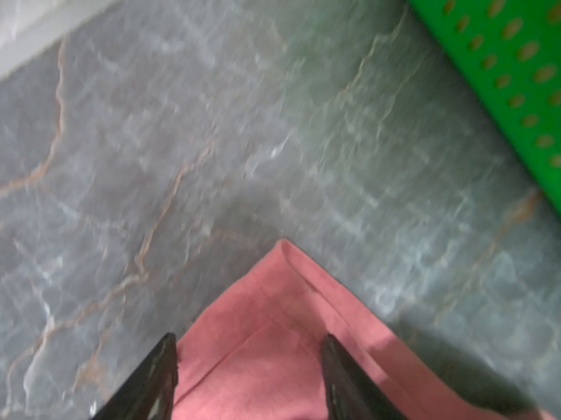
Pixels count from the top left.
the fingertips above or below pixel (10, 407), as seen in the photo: Above.
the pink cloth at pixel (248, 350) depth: 0.097 m.
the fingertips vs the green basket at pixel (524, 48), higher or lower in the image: Lower.
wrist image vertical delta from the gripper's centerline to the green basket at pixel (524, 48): 0.096 m up.
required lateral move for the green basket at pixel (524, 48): Right.
